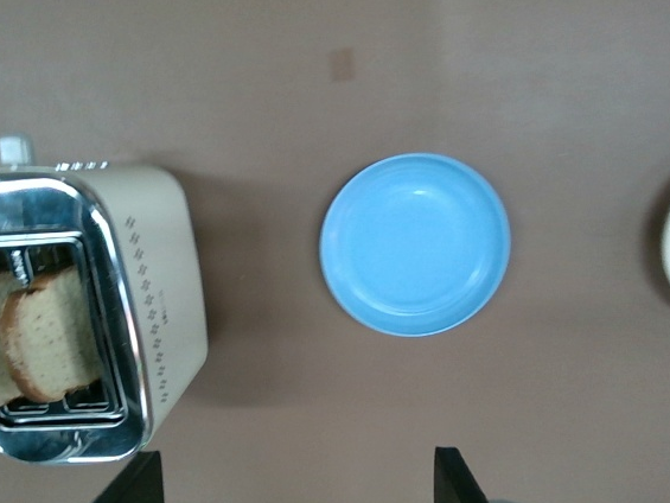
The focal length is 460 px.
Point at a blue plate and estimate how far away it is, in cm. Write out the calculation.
Location: (415, 239)
Edge pixels: (320, 244), (509, 244)
Span in the image = 509 - 320 = 189 px
True span ≈ 20.0 cm
Depth = focal length · true span / span in the image = 460 · 20.0 / 189 = 48.7 cm
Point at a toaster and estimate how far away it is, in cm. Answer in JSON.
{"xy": [112, 221], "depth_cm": 34.6}
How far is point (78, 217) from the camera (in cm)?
33.4
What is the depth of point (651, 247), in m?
0.501
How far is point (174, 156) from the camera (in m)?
0.496
